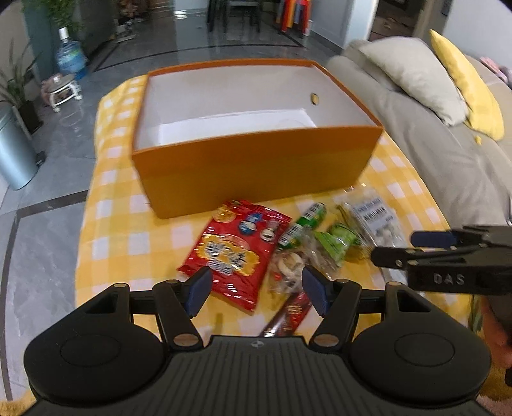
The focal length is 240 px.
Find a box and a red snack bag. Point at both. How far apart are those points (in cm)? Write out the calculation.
Box: at (262, 156), depth: about 24.7 cm
Red snack bag: at (237, 243), depth: about 25.6 cm
Offset in the image plane: about 9.6 cm
Depth offset = 25.6 - 24.7 = 0.9 cm
Distance = sqrt(offset in the image plane^2 + depth offset^2) = sqrt(9.6^2 + 0.9^2) = 9.6 cm
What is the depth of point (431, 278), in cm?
11.7
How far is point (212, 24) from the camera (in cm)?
219.4
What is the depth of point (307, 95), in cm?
42.1
